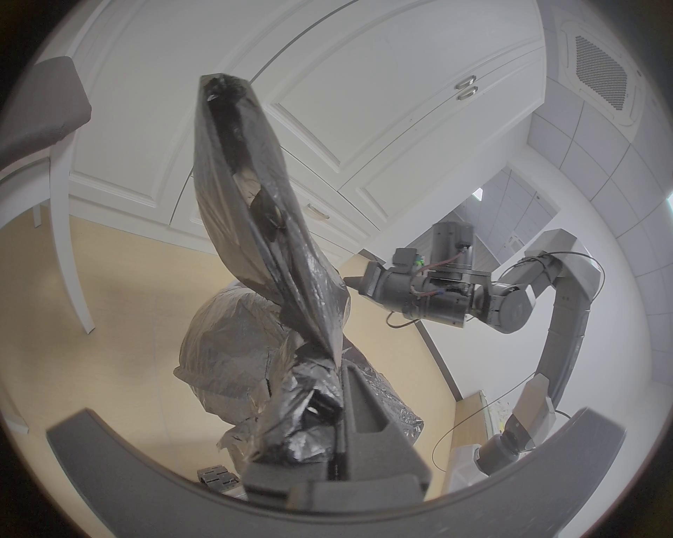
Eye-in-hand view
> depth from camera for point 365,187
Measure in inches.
24.2 in
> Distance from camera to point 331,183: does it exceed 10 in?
Yes
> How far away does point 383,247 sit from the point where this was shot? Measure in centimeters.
219.8 cm
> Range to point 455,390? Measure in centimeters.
163.5 cm
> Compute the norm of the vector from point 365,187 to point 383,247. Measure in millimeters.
1657 mm
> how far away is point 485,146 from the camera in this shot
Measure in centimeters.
60.5 cm
